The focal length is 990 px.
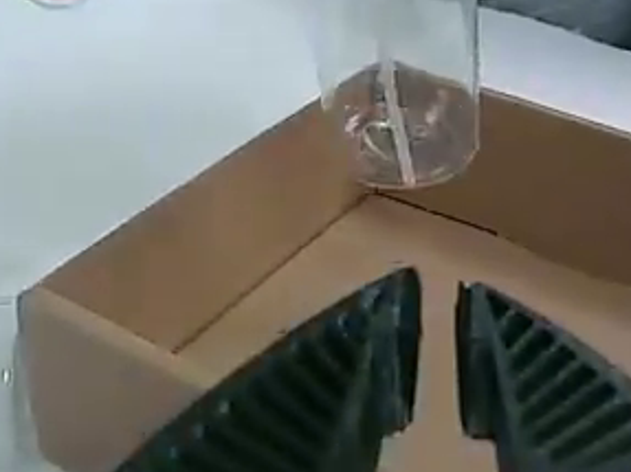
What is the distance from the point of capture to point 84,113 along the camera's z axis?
0.409 meters

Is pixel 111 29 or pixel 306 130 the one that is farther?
pixel 111 29

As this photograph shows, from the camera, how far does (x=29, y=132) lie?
1.298 feet

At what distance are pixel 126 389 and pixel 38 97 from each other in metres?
0.223

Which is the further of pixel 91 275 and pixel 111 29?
pixel 111 29

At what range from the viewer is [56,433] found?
25.1 cm

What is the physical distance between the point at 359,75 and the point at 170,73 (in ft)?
0.751

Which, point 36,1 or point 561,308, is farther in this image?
point 36,1

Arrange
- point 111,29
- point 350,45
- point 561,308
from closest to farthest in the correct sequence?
point 350,45
point 561,308
point 111,29

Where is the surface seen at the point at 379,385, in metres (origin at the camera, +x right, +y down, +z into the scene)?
(0.008, 0.018, 0.123)

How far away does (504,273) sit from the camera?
0.317m

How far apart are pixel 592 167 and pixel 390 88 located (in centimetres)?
10.2

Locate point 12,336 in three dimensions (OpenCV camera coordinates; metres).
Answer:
(-0.085, 0.028, 0.305)

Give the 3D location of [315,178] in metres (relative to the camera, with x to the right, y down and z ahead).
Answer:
(0.000, -0.018, 0.321)

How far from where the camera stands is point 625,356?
0.938ft

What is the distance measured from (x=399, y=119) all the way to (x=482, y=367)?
0.367ft

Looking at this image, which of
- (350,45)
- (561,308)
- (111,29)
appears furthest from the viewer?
(111,29)

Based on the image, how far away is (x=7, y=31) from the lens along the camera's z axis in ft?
1.523

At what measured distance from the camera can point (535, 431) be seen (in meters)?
0.104

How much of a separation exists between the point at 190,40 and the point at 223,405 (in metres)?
0.372

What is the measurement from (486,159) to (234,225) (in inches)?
3.28

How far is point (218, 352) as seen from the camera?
29.0 centimetres

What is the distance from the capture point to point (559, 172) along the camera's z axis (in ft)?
0.995
